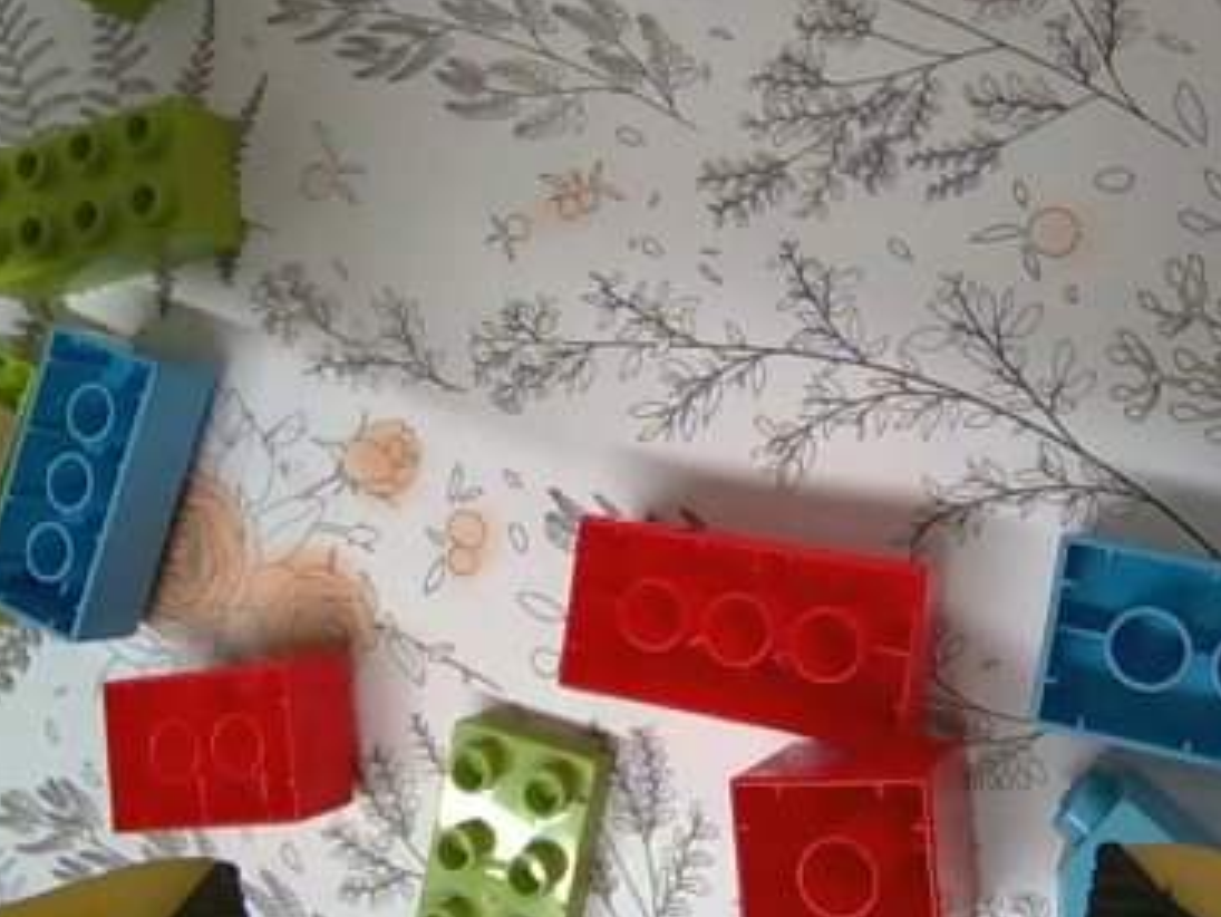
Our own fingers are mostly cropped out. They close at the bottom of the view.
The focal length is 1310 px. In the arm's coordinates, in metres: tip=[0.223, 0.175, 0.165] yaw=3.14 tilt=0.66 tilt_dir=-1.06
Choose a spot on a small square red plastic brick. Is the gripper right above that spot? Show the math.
Small square red plastic brick: pixel (854, 841)
Where the gripper would land: (965, 709)
Error right in the image ≈ -0.012 m
Error up in the image ≈ -0.017 m
Image right, in the arm's axes = (cos(yaw), sin(yaw)) = (cos(3.14), sin(3.14)) = (-1.000, 0.002)
Image up, in the arm's axes = (-sin(yaw), cos(yaw)) = (-0.002, -1.000)
Move = error right × image right + error up × image up = -0.012 × (-1.000, 0.002) + (-0.017) × (-0.002, -1.000) = (0.012, 0.017) m
Goal = tip + move = (0.223, 0.175) + (0.012, 0.017) = (0.235, 0.192) m
Length of the move = √(0.012² + 0.017²) = 0.021 m
Lined up (within 0.02 m)? 0.021 ≥ 0.02, so no
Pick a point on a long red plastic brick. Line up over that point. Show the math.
Long red plastic brick: pixel (764, 634)
Where the gripper would land: (965, 709)
Error right in the image ≈ -0.031 m
Error up in the image ≈ 0.014 m
Image right, in the arm's axes = (cos(yaw), sin(yaw)) = (cos(3.14), sin(3.14)) = (-1.000, 0.002)
Image up, in the arm's axes = (-sin(yaw), cos(yaw)) = (-0.002, -1.000)
Move = error right × image right + error up × image up = -0.031 × (-1.000, 0.002) + 0.014 × (-0.002, -1.000) = (0.031, -0.014) m
Goal = tip + move = (0.223, 0.175) + (0.031, -0.014) = (0.254, 0.161) m
Length of the move = √(0.031² + (-0.014)²) = 0.034 m
Already lined up (within 0.02 m)? 0.034 ≥ 0.02, so no
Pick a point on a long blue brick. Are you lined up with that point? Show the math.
Long blue brick: pixel (112, 430)
Where the gripper would land: (965, 709)
Error right in the image ≈ -0.176 m
Error up in the image ≈ 0.059 m
Image right, in the arm's axes = (cos(yaw), sin(yaw)) = (cos(3.14), sin(3.14)) = (-1.000, 0.002)
Image up, in the arm's axes = (-sin(yaw), cos(yaw)) = (-0.002, -1.000)
Move = error right × image right + error up × image up = -0.176 × (-1.000, 0.002) + 0.059 × (-0.002, -1.000) = (0.176, -0.059) m
Goal = tip + move = (0.223, 0.175) + (0.176, -0.059) = (0.399, 0.116) m
Length of the move = √(0.176² + (-0.059)²) = 0.186 m
Lined up (within 0.02 m)? 0.186 ≥ 0.02, so no
